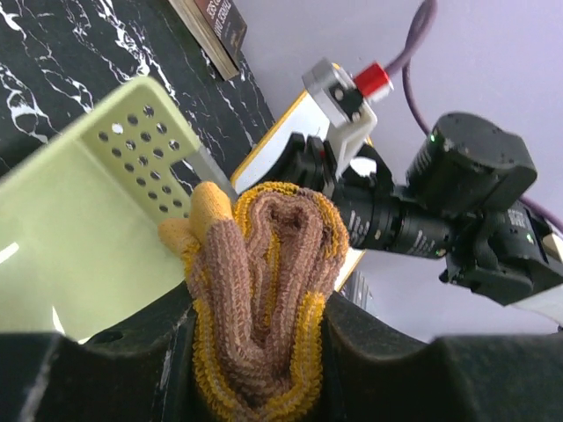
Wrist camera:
- Does the surface at 559,33 lie farther from the camera than the surface at 133,71? Answer yes or no.
- yes
- Distance of the surface at 259,325 from the lens?
- 9.2 centimeters
- Does the surface at 491,198 lie farther from the camera than the surface at 287,300? Answer yes or no.
- yes
- Check which of the surface at 215,399 and the surface at 517,141 is farther from the camera.
- the surface at 517,141
